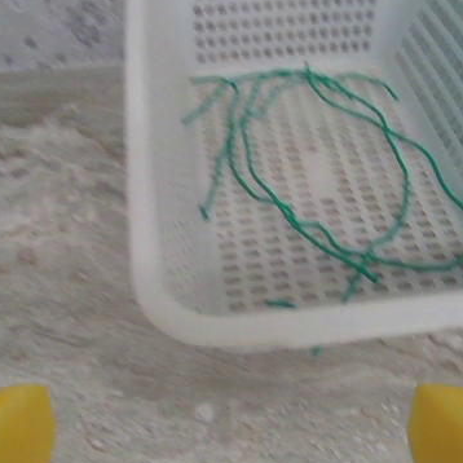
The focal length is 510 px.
Left or right: where is the white basket near [141, 183] relative to the jaws? Tell me briefly. left
gripper pushed 40 cm where it points... still short of the white basket near [141, 183]? No.
